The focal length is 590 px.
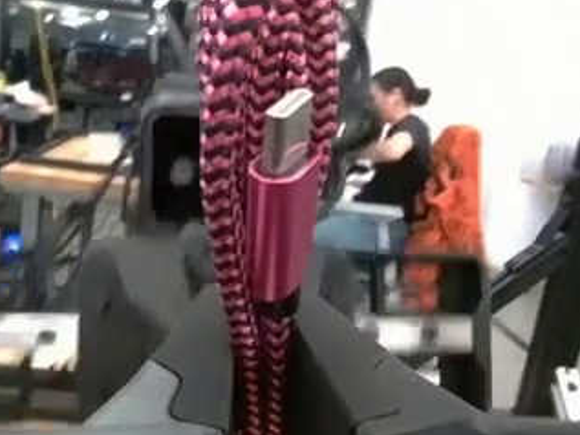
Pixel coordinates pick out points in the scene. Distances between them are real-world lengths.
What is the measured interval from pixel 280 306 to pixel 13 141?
3.735 m

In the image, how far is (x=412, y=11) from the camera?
4010mm

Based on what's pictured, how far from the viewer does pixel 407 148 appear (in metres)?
2.254

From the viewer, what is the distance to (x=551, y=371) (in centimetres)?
62.4

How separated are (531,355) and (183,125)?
542 millimetres

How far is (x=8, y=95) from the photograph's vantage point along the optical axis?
335.6 centimetres

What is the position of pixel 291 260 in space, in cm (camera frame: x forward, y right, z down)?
(7.8, 0.0, 0.6)

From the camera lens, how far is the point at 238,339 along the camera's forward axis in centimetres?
8.3

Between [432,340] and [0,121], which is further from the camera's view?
[0,121]

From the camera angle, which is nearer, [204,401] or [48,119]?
[204,401]

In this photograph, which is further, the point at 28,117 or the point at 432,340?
the point at 28,117

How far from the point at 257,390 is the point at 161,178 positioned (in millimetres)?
123

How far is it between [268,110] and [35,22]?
4200 millimetres

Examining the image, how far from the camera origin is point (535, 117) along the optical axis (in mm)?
3807

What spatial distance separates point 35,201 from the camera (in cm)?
172.7

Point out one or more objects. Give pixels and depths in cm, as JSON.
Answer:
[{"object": "pink metal plug", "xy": [280, 148], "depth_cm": 7.1}]

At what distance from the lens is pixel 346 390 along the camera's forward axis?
0.072 metres

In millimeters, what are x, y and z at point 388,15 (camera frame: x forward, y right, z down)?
(4082, 639, -1349)
